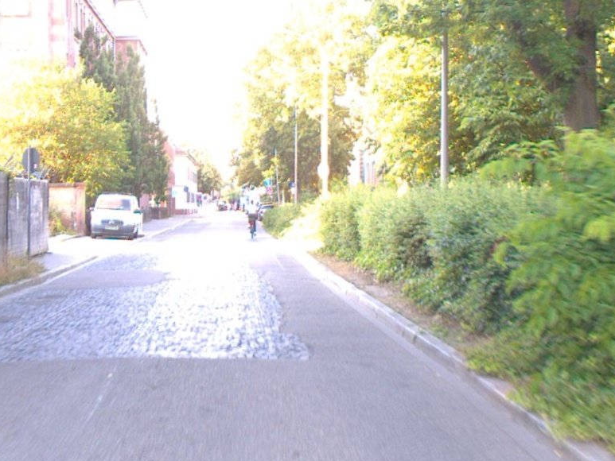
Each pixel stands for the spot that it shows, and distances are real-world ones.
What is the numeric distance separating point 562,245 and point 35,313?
13.1 metres

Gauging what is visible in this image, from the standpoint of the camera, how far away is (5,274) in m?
26.2

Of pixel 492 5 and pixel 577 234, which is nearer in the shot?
pixel 577 234

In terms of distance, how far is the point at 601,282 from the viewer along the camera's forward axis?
349 inches

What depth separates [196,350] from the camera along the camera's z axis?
569 inches

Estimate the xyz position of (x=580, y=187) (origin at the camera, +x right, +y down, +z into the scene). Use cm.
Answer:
(207, -32, 976)

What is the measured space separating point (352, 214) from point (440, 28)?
31.6 ft

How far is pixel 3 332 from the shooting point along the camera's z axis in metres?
17.8

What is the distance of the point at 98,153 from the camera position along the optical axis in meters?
59.6

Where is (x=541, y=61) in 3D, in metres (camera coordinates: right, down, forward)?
(4.41, -3.04, 24.23)

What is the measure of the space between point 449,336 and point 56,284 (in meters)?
17.4

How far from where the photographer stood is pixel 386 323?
17736 mm

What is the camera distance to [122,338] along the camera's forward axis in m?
15.9

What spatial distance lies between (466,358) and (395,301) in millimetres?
8502

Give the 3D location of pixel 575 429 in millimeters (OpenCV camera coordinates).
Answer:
(1686, 1193, 8158)

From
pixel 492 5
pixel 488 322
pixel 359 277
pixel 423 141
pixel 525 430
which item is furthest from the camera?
pixel 423 141

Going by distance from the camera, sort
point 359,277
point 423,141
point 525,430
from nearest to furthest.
1. point 525,430
2. point 359,277
3. point 423,141

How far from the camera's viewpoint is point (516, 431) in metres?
9.16

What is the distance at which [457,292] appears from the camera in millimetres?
16632

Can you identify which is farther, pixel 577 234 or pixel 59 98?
pixel 59 98

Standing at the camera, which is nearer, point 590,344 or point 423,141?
point 590,344

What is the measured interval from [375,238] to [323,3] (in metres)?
44.7

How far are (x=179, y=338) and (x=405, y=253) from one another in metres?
8.06
